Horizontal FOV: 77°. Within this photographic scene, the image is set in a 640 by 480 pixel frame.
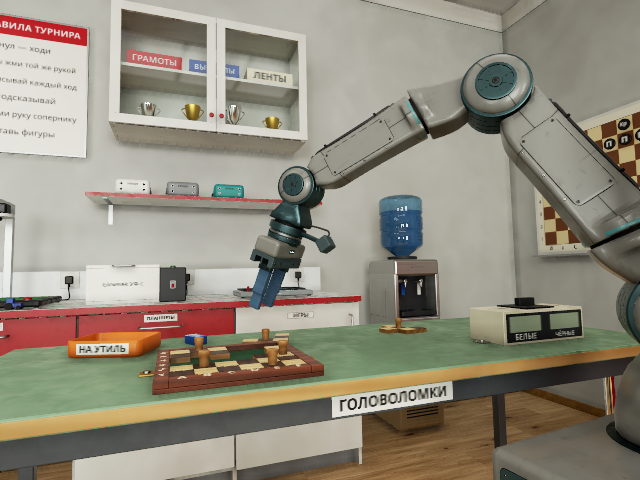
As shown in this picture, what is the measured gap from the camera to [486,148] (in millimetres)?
3086

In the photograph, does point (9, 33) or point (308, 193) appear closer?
point (308, 193)

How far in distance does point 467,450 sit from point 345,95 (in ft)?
7.26

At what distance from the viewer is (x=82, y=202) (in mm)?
2127

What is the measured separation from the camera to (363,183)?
2702 mm

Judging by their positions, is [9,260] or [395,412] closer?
[9,260]

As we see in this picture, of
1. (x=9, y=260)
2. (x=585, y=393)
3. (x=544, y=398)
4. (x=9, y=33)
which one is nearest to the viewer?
(x=9, y=260)

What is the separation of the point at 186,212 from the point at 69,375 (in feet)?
5.91

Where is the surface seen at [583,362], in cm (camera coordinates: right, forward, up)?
(44.3, 68.0, -20.6)

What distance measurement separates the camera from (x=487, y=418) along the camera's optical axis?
97.59 inches

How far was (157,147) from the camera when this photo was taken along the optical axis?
2275 mm

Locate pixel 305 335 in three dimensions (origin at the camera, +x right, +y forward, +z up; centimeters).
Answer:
(-3.2, 90.0, -21.2)

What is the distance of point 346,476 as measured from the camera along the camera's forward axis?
181.5 centimetres

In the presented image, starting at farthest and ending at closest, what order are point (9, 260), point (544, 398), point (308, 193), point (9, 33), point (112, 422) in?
point (544, 398), point (9, 33), point (9, 260), point (308, 193), point (112, 422)

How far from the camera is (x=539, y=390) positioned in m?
2.86

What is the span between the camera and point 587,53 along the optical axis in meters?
2.56

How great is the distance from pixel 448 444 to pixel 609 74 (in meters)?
2.35

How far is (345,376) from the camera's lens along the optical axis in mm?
546

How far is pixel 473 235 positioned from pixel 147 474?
2.47 meters

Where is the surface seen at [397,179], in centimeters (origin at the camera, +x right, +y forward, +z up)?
(53.5, 279.5, 41.8)

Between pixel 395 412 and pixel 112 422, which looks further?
pixel 395 412

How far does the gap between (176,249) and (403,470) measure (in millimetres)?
1609

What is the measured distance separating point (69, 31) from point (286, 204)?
7.170 feet
